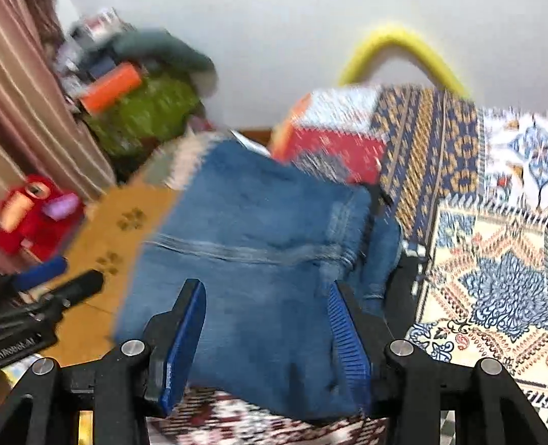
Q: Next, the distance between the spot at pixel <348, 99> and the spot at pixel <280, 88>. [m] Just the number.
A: 0.942
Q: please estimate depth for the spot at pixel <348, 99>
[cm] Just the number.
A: 47.2
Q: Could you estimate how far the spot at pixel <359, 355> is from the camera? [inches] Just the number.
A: 3.3
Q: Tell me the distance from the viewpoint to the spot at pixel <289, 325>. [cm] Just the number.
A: 22.2
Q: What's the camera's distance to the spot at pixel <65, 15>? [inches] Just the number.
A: 48.0
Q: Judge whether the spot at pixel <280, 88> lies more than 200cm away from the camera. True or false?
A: false
